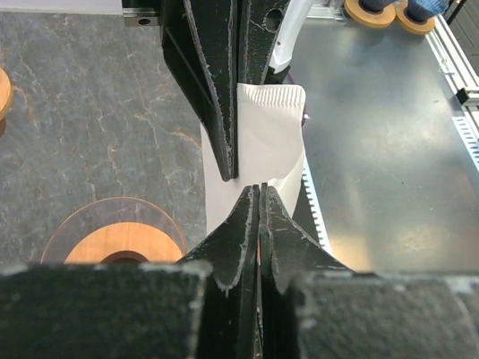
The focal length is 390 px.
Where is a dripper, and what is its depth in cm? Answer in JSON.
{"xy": [113, 237], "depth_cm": 39.5}
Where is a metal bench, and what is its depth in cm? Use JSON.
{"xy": [389, 135], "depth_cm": 73.0}
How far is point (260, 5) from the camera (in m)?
0.150
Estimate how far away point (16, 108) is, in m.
0.603
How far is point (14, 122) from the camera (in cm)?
59.1
